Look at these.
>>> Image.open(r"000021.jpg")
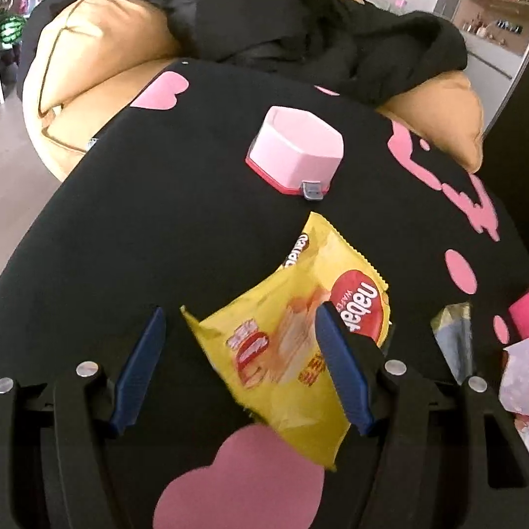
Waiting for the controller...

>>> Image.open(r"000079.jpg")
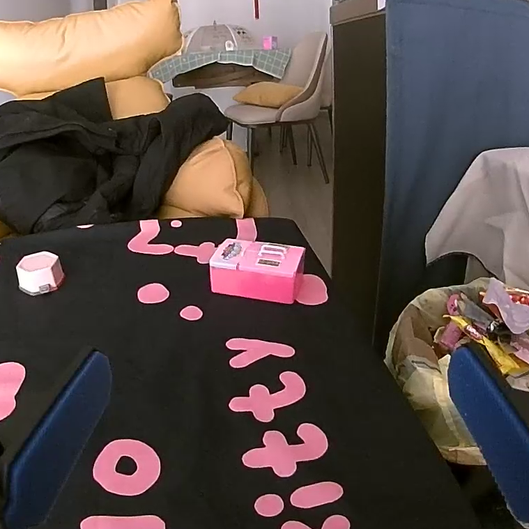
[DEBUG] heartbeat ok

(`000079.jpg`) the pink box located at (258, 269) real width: 7.3 cm.
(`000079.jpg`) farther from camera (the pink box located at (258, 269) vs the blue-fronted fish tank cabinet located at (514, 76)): The blue-fronted fish tank cabinet.
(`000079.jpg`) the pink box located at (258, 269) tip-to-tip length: 11.4 cm.
